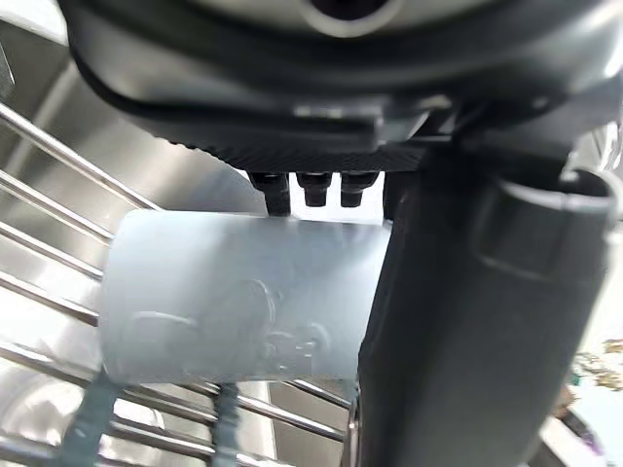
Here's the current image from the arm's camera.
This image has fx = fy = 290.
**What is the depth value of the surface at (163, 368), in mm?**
Approx. 118 mm.

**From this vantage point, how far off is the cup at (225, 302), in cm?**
Approx. 11.7 cm.

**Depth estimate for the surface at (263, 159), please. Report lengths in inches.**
Approx. 2.9 in.

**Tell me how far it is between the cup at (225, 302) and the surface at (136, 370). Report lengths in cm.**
Approx. 4.1 cm.

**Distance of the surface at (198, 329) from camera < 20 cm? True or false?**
True.

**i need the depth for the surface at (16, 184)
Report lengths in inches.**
Approx. 7.0 in.

